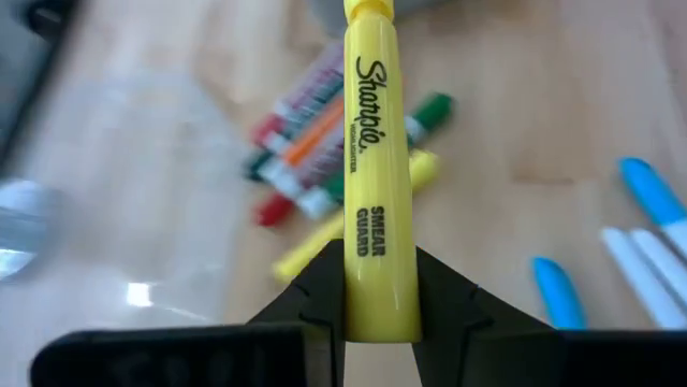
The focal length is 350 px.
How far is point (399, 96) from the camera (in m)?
0.101
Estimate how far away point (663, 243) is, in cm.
17.2
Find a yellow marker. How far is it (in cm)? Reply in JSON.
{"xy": [287, 268], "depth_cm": 21.8}
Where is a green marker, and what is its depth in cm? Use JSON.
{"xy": [318, 202], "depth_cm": 22.8}
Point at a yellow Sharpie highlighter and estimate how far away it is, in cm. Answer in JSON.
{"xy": [382, 299], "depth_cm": 7.7}
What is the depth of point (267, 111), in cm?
29.1
